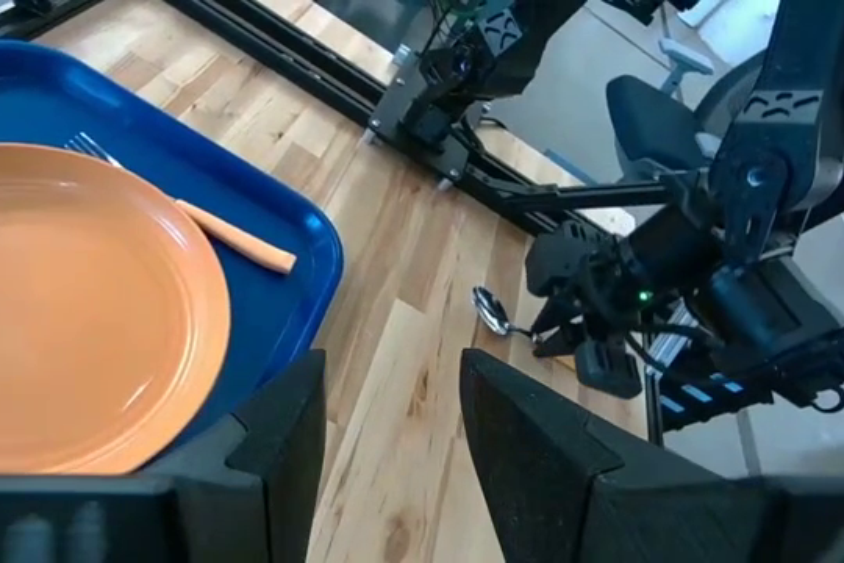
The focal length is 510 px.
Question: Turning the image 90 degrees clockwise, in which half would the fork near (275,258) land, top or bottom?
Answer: top

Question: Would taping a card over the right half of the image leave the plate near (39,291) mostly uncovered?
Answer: yes

